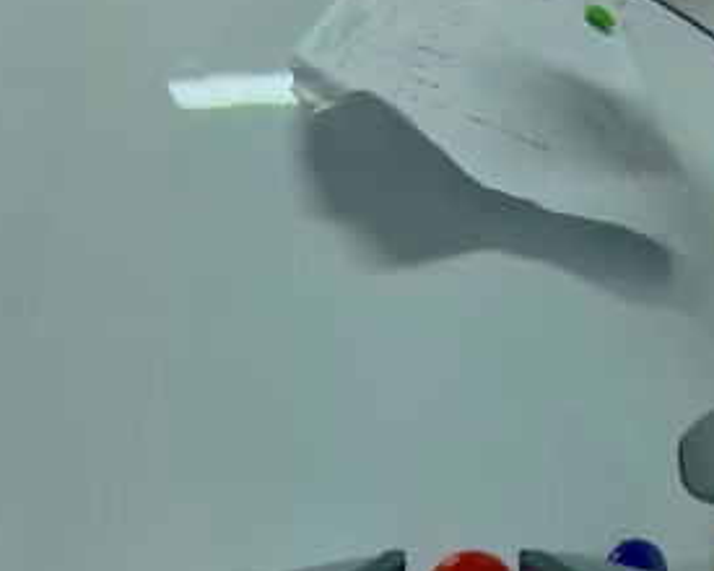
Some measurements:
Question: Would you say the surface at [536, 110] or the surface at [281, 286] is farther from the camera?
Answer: the surface at [536, 110]

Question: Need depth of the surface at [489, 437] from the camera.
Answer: ~0.117 metres

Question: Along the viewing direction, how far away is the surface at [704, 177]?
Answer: ~0.208 metres

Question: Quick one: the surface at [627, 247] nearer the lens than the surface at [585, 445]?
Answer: no

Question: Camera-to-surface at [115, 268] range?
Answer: ~0.142 metres

